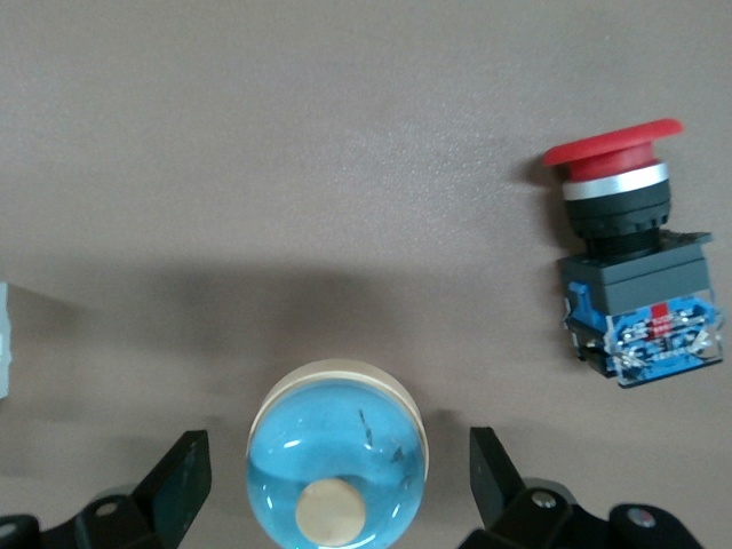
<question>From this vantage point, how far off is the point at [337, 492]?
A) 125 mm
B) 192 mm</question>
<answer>A)</answer>
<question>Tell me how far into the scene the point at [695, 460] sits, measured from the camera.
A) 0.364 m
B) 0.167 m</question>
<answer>B)</answer>
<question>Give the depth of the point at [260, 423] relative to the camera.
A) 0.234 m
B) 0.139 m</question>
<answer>B)</answer>
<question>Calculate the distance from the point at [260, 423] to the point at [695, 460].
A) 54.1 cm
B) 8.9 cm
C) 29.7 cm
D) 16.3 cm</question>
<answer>D)</answer>
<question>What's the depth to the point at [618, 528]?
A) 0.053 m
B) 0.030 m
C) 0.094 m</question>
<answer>C)</answer>
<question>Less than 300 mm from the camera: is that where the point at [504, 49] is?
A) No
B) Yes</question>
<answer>B)</answer>
